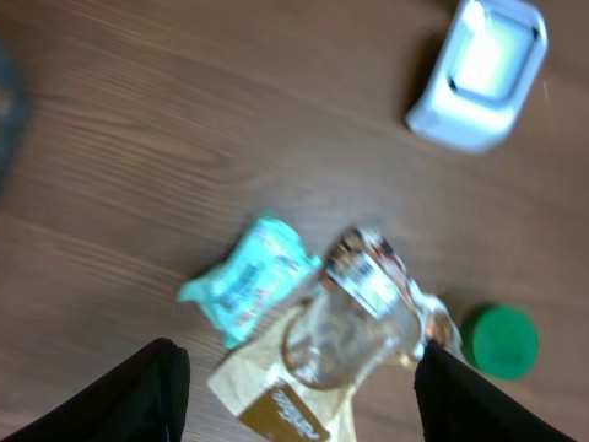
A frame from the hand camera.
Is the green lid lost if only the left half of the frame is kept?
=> yes
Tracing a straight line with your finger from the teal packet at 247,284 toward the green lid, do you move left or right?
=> right
